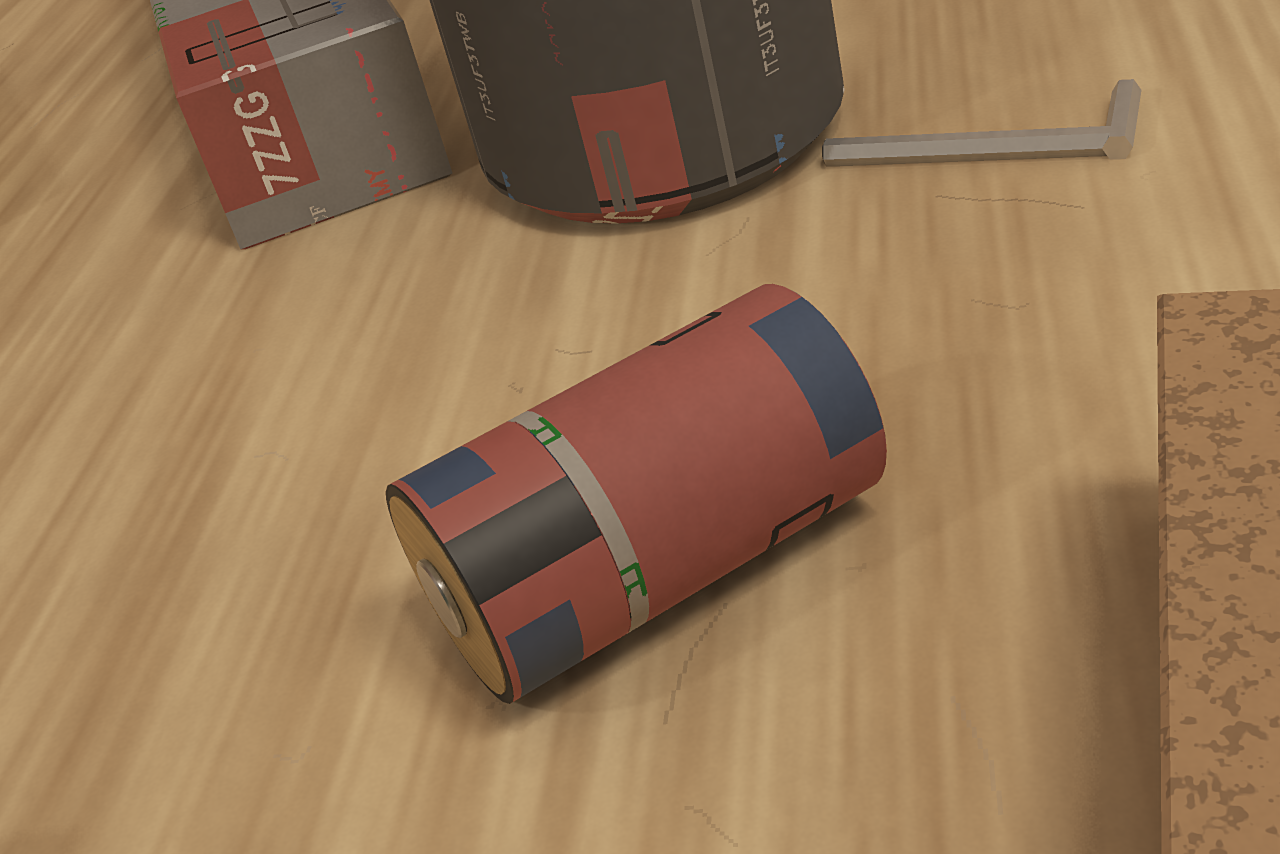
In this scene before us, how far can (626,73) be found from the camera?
28.6 centimetres

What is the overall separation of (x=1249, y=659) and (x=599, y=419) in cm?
8.8

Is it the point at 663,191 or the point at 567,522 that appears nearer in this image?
the point at 567,522

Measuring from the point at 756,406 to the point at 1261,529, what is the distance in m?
0.069

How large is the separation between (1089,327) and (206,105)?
178mm

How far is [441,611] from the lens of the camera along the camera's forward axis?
21.0cm

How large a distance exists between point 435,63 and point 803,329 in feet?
0.694

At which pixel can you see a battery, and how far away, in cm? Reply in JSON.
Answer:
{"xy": [638, 486], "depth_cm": 20.2}

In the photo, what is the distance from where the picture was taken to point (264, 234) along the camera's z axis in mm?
337

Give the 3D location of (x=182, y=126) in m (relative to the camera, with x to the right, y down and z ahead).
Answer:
(-0.115, -0.075, 0.399)

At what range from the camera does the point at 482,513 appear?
0.648 feet

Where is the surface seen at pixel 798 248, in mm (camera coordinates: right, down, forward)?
(29, -33, 291)

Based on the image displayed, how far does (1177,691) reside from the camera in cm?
14.6

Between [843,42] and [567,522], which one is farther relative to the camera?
[843,42]

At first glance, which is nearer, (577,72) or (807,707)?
(807,707)

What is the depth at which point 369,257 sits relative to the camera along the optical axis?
1.062 feet

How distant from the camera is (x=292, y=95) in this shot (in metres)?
0.324

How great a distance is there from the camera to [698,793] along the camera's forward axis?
0.642 feet
